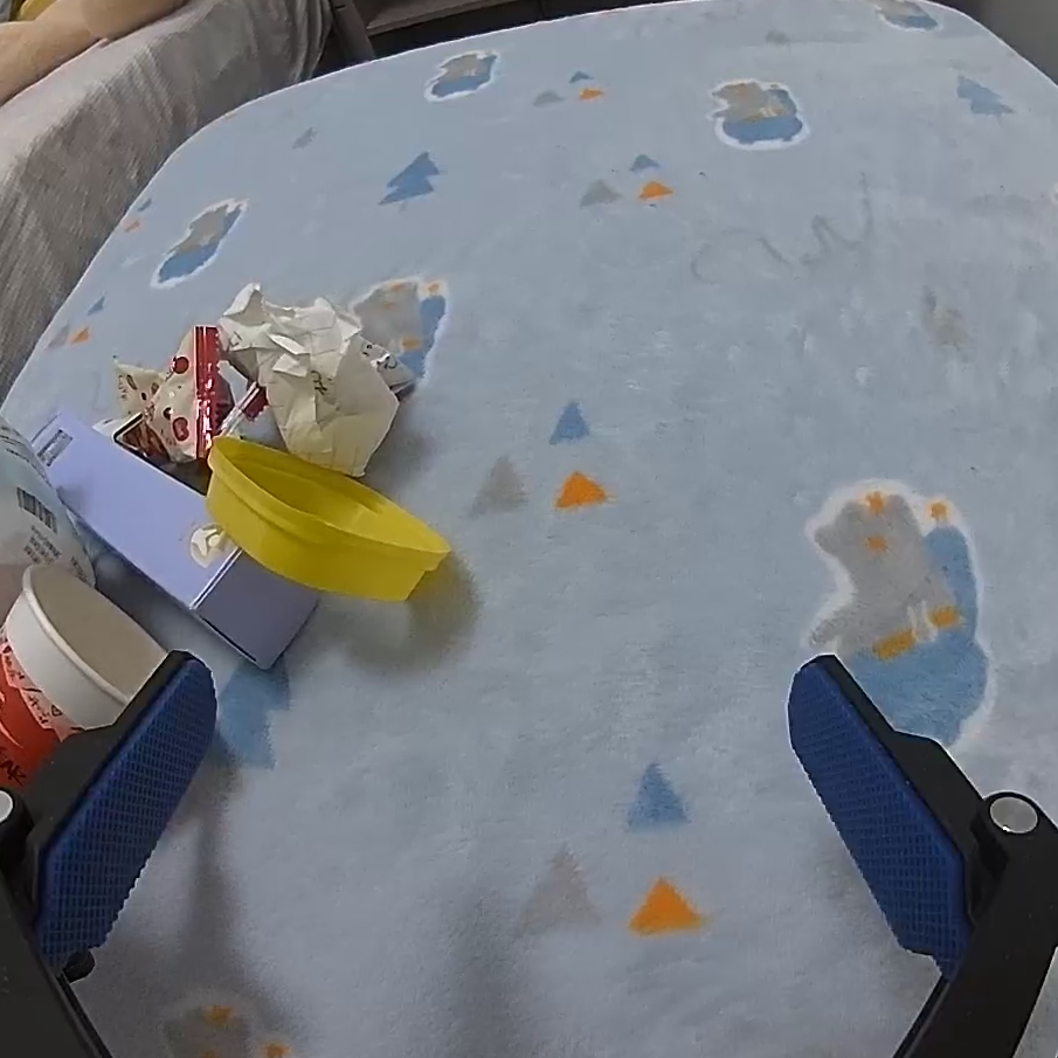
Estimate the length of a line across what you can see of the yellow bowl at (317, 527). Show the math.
True span ≈ 6.7 cm
Edge pixels: (210, 484), (427, 571)
Span in pixels = sqrt((427 - 210)^2 + (571 - 484)^2) = 234 px
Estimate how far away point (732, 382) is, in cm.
24.2
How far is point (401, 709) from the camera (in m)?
0.200
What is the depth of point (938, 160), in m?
0.295
